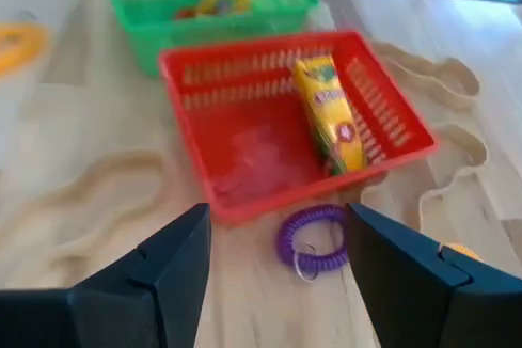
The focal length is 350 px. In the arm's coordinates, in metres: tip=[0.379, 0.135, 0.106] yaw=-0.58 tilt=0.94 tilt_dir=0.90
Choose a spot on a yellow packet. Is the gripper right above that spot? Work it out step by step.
Yellow packet: pixel (326, 103)
Going straight down, the gripper lands at: (245, 290)
Gap right in the picture: about 0.051 m
Gap up in the picture: about 0.119 m
Picture right, in the arm's axes = (cos(yaw), sin(yaw)) = (cos(-0.58), sin(-0.58)) = (0.836, -0.548)
Picture up, in the arm's axes = (-sin(yaw), cos(yaw)) = (0.548, 0.836)
Move = gap right * picture right + gap up * picture up = 0.051 * (0.836, -0.548) + 0.119 * (0.548, 0.836) = (0.108, 0.072) m
Target = tip + move = (0.379, 0.135) + (0.108, 0.072) = (0.487, 0.207) m
Distance to move = sqrt(0.108^2 + 0.072^2) = 0.130 m
Lined up (within 0.02 m)? 0.130 >= 0.02, so no
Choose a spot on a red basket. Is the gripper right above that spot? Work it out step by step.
Red basket: pixel (236, 100)
Going straight down, the gripper lands at: (245, 290)
Gap right in the picture: about -0.011 m
Gap up in the picture: about 0.135 m
Picture right, in the arm's axes = (cos(yaw), sin(yaw)) = (cos(-0.58), sin(-0.58)) = (0.836, -0.548)
Picture up, in the arm's axes = (-sin(yaw), cos(yaw)) = (0.548, 0.836)
Move = gap right * picture right + gap up * picture up = -0.011 * (0.836, -0.548) + 0.135 * (0.548, 0.836) = (0.065, 0.119) m
Target = tip + move = (0.379, 0.135) + (0.065, 0.119) = (0.444, 0.254) m
Distance to move = sqrt(0.065^2 + 0.119^2) = 0.136 m
Lined up (within 0.02 m)? 0.136 >= 0.02, so no
